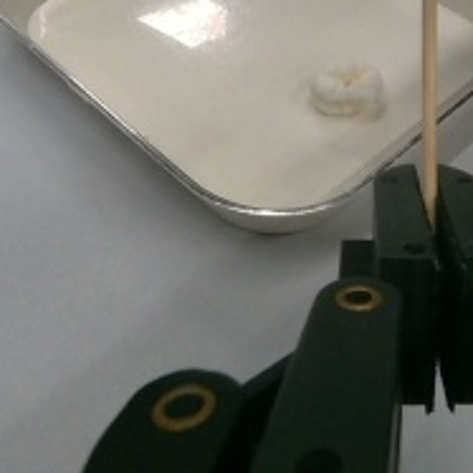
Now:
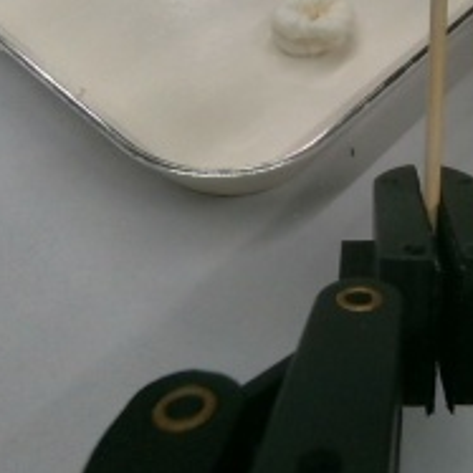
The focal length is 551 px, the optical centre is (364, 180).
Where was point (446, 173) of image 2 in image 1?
on the gripper
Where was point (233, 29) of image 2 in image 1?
[277, 89]
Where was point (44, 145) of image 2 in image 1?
[113, 184]
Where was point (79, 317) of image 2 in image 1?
[145, 333]
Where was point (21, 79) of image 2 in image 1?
[93, 126]
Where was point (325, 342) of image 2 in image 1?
on the gripper
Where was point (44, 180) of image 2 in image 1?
[114, 214]
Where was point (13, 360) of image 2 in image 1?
[89, 368]
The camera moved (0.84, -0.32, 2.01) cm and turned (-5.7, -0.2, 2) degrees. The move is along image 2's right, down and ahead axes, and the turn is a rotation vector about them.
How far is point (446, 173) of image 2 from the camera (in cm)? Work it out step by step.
In image 1: it moves with the camera, so can't triangulate
Estimated depth ~ 9.7 cm
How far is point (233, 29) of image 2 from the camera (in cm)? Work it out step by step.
In image 1: (277, 89)
Lens distortion: small
With the camera's turn undone = (277, 89) rotated by (5.7, 0.2, -2) degrees = (273, 35)
Shift in x = 273 - 233 = 40 px
Pixels from centre = 273 - 364 = -91 px
Depth = (focal length * move right - pixels from centre * move ahead) / shift = (551 * 0.84 - (-91) * 2.01) / 40 = (462.84 - (-182.91)) / 40 = 645.75 / 40 = 16.1 cm
